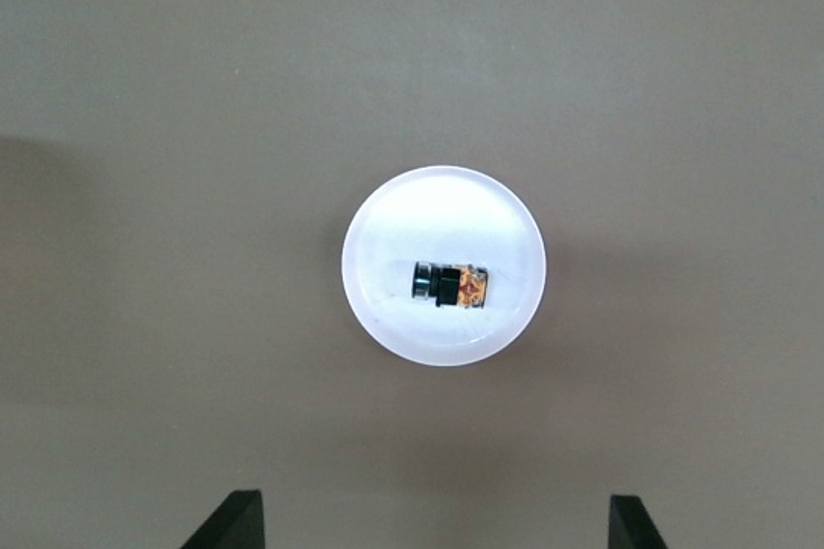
Determine whether the gripper is lined up with the small white plate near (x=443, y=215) to a tolerance of 4 centimeters. Answer in JSON.
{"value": false}
